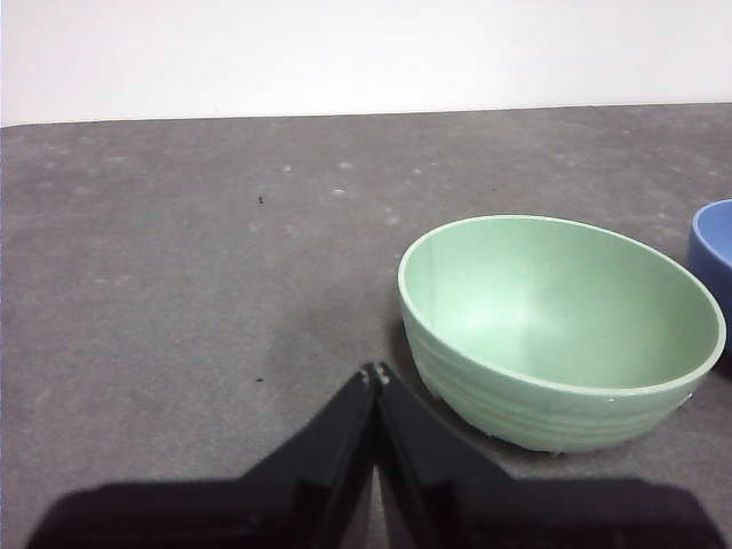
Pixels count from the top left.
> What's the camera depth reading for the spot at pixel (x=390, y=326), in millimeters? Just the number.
345
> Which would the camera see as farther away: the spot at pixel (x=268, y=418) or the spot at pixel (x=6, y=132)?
spot at pixel (x=6, y=132)
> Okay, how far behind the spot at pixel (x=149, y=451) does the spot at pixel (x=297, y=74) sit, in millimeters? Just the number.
459
